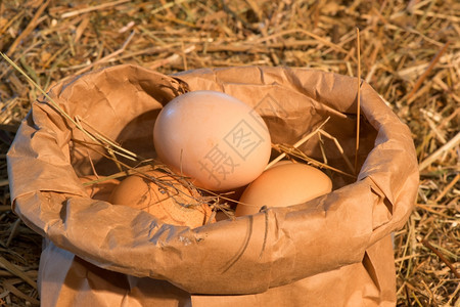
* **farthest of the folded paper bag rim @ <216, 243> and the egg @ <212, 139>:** The egg.
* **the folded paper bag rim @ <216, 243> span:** 176 mm.
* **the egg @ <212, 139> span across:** 47 mm.
